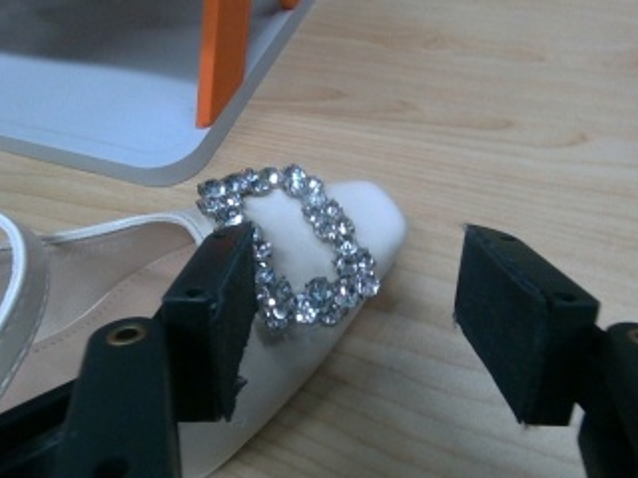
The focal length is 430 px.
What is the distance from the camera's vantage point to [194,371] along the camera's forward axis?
0.071m

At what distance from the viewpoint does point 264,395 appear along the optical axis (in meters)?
0.108

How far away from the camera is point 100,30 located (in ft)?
0.862

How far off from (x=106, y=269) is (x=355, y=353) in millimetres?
97

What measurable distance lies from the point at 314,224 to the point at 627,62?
0.211m

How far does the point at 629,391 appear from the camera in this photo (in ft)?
0.186

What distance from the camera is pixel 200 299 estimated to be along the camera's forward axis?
0.068 m

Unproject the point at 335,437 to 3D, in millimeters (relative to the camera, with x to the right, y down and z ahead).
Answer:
(5, 61, 133)

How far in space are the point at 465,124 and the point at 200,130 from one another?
0.126 metres

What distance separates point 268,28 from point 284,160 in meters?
0.095

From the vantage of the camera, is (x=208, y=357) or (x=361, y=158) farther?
(x=361, y=158)

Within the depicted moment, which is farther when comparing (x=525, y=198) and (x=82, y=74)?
(x=82, y=74)

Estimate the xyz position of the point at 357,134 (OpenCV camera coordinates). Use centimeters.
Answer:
(1.9, -5.0, 20.9)

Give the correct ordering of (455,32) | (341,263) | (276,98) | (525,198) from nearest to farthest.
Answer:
(341,263) → (525,198) → (276,98) → (455,32)

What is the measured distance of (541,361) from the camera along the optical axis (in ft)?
0.236

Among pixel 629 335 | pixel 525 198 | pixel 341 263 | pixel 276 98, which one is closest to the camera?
pixel 629 335

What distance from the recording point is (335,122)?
0.215 m

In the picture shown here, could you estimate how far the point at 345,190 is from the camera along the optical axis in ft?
0.486

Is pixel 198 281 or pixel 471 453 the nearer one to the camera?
pixel 198 281

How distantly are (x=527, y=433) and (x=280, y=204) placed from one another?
0.103 metres

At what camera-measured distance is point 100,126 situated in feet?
0.682

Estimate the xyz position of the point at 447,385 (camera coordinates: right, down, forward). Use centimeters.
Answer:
(4.2, 4.7, 14.0)

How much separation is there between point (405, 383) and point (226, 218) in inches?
3.13
